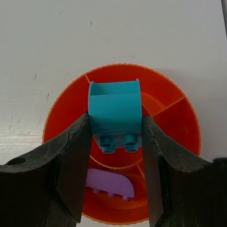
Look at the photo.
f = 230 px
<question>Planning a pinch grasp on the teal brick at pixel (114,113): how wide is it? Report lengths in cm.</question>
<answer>3.2 cm.</answer>
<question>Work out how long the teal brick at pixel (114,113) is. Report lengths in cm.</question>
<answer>4.5 cm.</answer>
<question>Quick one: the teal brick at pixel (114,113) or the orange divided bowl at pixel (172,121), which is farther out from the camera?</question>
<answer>The orange divided bowl.</answer>
